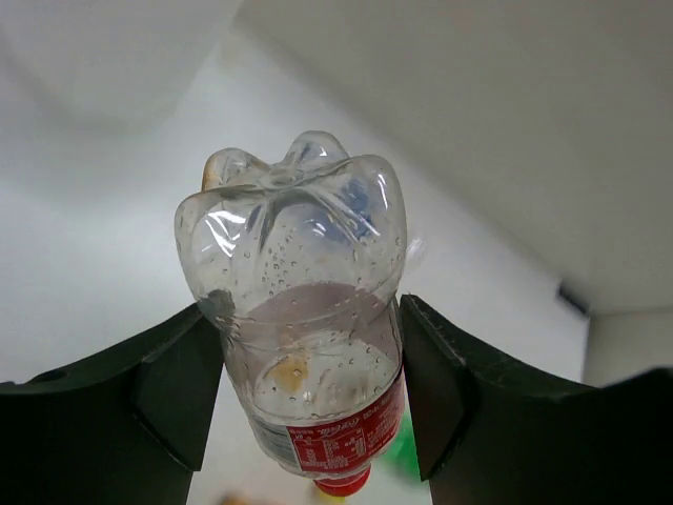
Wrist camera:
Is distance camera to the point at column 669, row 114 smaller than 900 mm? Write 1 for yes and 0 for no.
1

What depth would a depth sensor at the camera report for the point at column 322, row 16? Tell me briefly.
Roughly 522 mm from the viewpoint.

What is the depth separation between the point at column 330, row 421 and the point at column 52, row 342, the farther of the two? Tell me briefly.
271 mm, approximately.

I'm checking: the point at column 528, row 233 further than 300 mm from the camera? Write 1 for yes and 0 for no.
1

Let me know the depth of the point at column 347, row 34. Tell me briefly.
Maybe 529 mm.

